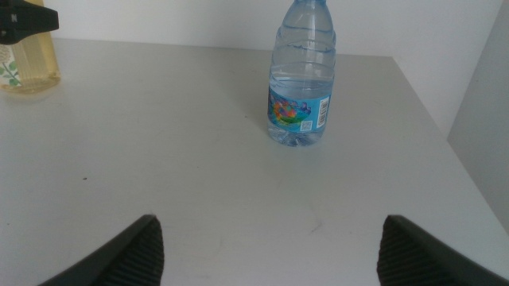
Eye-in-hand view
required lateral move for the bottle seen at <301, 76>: Right.
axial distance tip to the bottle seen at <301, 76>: 0.245m.
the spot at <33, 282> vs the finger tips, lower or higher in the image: Lower.
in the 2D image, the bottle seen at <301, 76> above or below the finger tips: Above.
